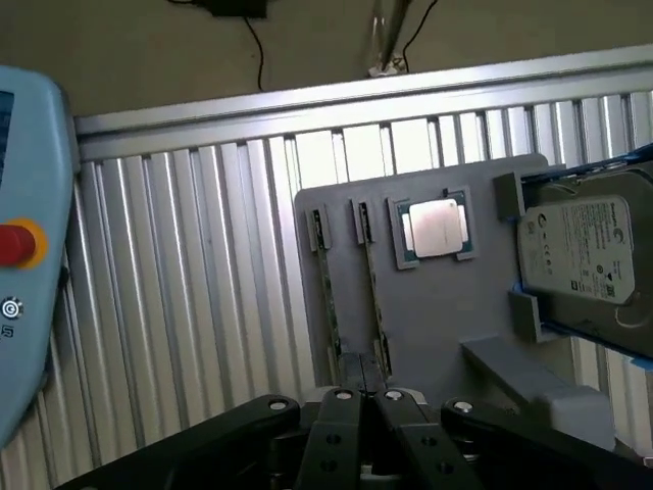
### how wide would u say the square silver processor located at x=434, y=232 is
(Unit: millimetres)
45 millimetres.

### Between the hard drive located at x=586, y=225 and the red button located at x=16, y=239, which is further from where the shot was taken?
The red button.

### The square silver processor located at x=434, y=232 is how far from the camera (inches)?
12.3 inches.

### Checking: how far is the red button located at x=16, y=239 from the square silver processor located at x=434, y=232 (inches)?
11.8 inches.

